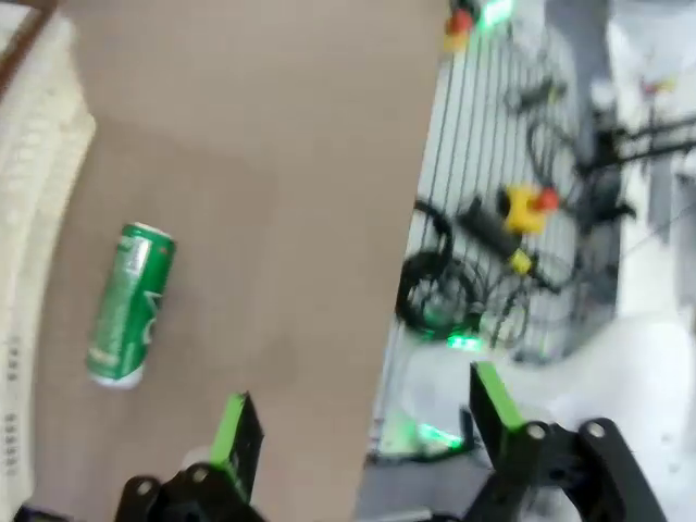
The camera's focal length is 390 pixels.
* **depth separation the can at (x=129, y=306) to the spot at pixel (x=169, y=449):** 0.046 metres.
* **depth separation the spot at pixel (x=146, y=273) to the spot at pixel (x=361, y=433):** 0.125 metres.
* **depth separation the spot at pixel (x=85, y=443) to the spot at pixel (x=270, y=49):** 0.087 metres.
